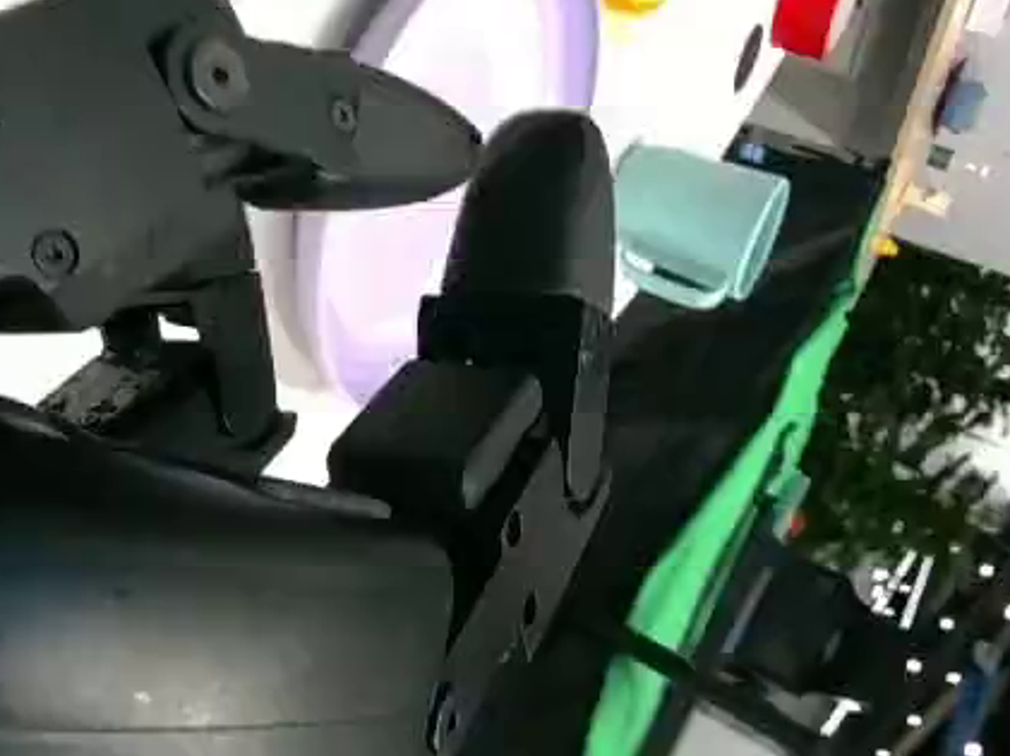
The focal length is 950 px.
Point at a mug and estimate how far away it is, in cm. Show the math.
Position in the image: (706, 229)
Endpoints: (671, 303), (708, 159)
Size in pixels = sqrt((708 - 671)^2 + (303 - 159)^2) = 149 px
Physical size: about 9.3 cm
Distance = focal length * physical size / size in pixels = 950 * 9.3 / 149 = 59.3 cm
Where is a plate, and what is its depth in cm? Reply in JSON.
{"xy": [490, 27], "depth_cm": 37.1}
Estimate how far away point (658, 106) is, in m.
0.611
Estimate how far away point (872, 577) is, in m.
4.535
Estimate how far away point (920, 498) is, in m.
4.568
